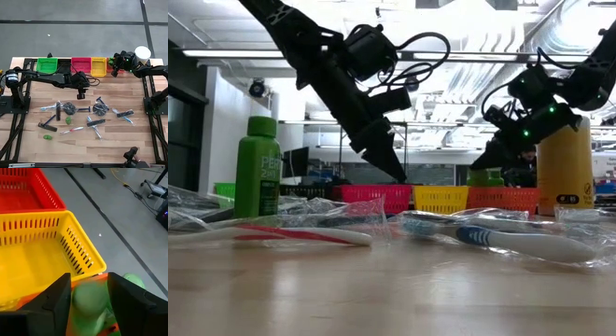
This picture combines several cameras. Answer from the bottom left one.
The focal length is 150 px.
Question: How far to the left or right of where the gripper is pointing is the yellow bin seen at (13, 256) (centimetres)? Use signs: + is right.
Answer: -10.2

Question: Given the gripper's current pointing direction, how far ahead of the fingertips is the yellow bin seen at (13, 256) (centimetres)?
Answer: 10.4

